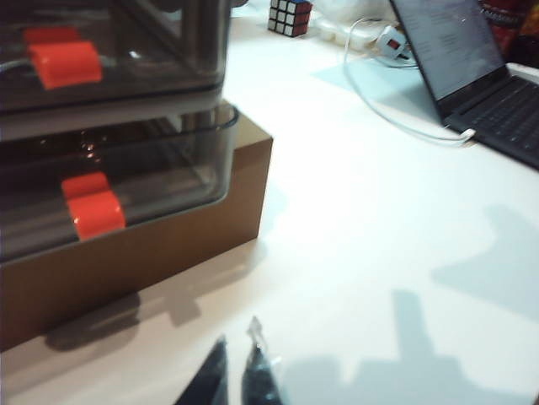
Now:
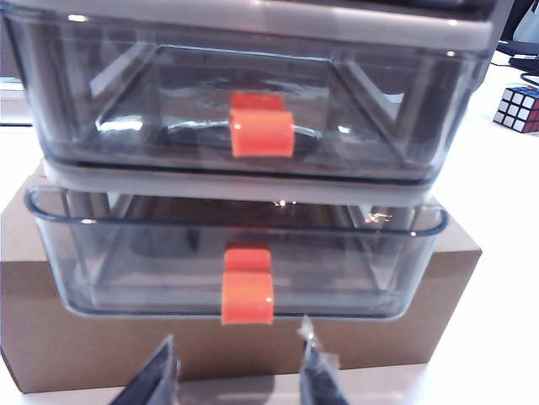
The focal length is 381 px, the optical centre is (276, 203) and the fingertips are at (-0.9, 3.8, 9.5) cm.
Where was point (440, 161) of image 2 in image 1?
[223, 68]
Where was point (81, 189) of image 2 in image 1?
out of view
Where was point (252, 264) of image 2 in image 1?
[91, 187]
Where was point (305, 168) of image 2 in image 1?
[111, 92]
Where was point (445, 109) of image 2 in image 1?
[216, 22]
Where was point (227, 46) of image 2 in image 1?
out of view
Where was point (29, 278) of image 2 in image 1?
out of view
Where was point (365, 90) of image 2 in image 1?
[145, 11]
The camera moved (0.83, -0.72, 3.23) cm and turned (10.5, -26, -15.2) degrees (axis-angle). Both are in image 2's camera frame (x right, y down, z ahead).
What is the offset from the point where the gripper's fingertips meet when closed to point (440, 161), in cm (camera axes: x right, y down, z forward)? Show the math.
In image 1: (223, 68)
Lens distortion: small
Corrected for the turn = (223, 68) rotated by (-10.5, 26, 15.2) degrees = (427, 152)
Parallax in x = 427 - 440 = -13 px
Pixels from centre = 427 - 276 = 151 px
Depth = (focal length * move right - pixels from centre * move ahead) / parallax = (381 * 0.83 - 151 * 3.23) / (-13) = (316.23 - 487.73) / (-13) = -171.5 / (-13) = 13.2 cm
Right of the camera = (x - centre x) * depth / focal length = (440 - 276) * 13.2 / 381 = 5.7 cm
Down from the camera = (y - centre y) * depth / focal length = (161 - 203) * 13.2 / 381 = -1.5 cm
Offset = (right, down, depth) - fingertips = (5.7, -1.5, 13.2) - (-0.9, 3.8, 9.5) = (6.6, -5.3, 3.7) cm
Between the fingers? no
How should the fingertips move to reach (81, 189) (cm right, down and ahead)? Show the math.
In image 1: out of view, so can't triangulate
Estimated depth ≈ 11.2 cm
Right of the camera = (x - centre x) * depth / focal length = (81 - 276) * 11.2 / 381 = -5.7 cm
Down from the camera = (y - centre y) * depth / focal length = (189 - 203) * 11.2 / 381 = -0.4 cm
Offset = (right, down, depth) - fingertips = (-5.7, -0.4, 11.2) - (-0.9, 3.8, 9.5) = (-4.8, -4.2, 1.7) cm
Between the fingers? no
